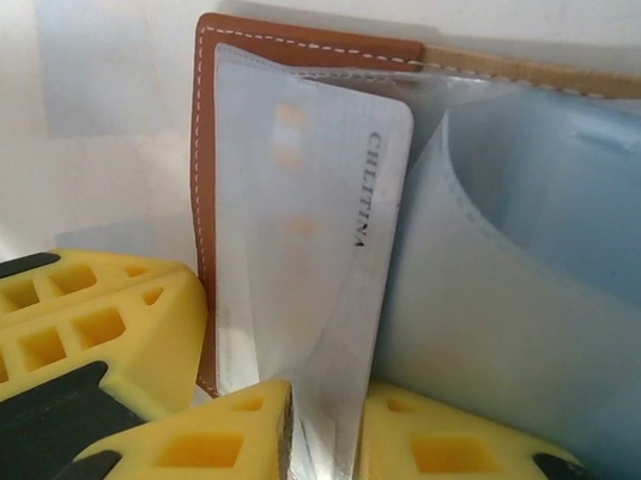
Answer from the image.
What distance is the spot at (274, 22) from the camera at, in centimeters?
9.4 centimeters
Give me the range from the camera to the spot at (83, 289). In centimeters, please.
12.3 centimeters
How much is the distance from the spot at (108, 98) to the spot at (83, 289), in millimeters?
68 millimeters
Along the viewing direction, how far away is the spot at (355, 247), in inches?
3.0 inches
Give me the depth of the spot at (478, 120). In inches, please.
2.5 inches
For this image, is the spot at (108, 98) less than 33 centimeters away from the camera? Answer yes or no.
yes
